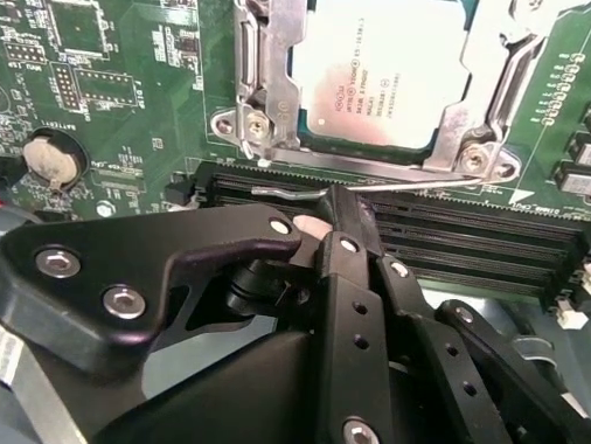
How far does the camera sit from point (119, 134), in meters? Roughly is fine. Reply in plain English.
Along the camera's viewing axis, point (119, 134) is 0.17 m out.
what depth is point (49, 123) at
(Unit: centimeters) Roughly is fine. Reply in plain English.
The z-distance from the camera to point (49, 123) is 17 cm.
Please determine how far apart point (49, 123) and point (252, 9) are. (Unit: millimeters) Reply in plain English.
The 3D distance between point (49, 123) and point (252, 9) comes to 93 mm.
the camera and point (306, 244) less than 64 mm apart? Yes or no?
no
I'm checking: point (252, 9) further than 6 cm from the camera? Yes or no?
yes
